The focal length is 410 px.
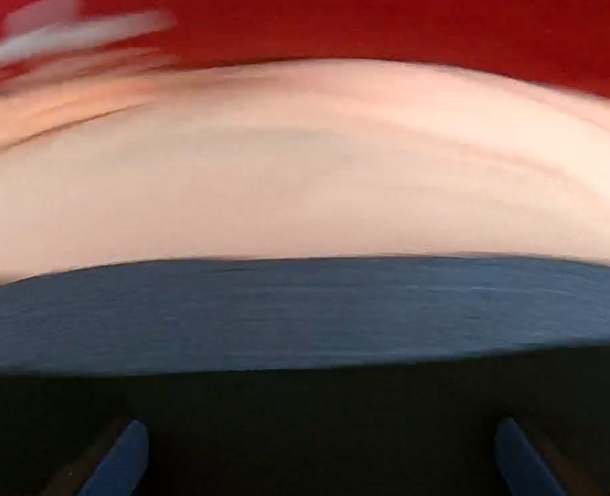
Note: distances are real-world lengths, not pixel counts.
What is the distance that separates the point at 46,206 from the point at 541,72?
22.7cm

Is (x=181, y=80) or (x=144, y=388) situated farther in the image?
(x=181, y=80)

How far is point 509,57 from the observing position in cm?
14.4

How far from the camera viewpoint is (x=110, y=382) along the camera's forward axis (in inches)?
4.76

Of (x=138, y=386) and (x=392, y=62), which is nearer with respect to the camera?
(x=138, y=386)

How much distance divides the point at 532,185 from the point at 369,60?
0.084 meters

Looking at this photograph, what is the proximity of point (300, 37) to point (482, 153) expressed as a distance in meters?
0.086

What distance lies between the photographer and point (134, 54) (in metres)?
0.154

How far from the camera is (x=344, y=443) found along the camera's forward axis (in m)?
0.112

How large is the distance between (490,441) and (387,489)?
0.117 ft

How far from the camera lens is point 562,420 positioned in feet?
0.356

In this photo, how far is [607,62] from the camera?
0.424ft

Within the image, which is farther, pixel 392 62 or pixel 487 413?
pixel 392 62

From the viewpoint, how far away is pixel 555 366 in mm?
115

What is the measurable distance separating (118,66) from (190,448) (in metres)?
0.159

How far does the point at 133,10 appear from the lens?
0.132 metres

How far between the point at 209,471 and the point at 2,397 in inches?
3.53

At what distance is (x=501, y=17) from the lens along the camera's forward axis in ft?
0.417

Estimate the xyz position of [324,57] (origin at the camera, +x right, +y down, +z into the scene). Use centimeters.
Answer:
(0.8, -8.1, 16.3)

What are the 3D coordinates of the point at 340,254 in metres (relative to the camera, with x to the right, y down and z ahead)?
(0.012, 0.002, 0.142)

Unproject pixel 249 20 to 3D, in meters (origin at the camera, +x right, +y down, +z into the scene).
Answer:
(-0.022, -0.089, 0.142)
